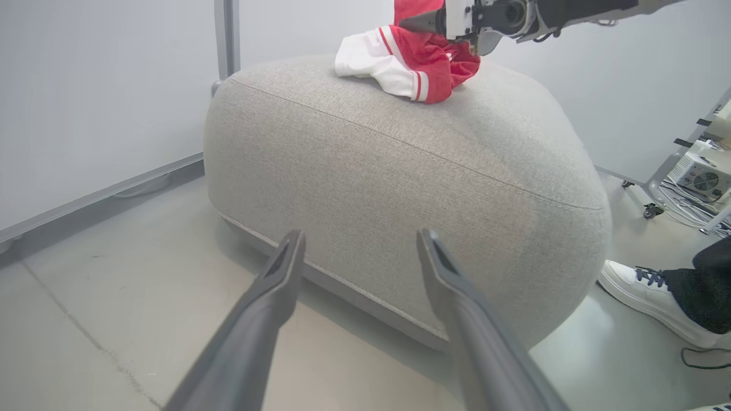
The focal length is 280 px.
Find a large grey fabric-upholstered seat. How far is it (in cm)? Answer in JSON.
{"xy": [400, 188], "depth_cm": 30.1}
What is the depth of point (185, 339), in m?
0.400
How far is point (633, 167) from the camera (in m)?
1.131
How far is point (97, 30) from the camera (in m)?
0.415
